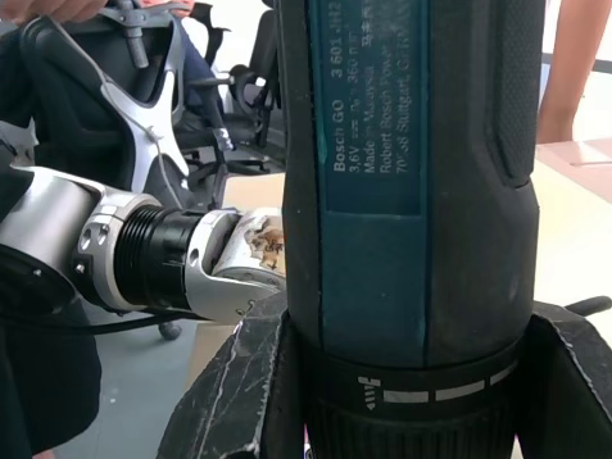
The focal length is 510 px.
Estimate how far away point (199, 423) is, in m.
0.060
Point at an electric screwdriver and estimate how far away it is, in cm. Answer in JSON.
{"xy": [411, 205], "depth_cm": 6.3}
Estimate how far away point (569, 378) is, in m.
0.068
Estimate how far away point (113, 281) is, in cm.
25.4
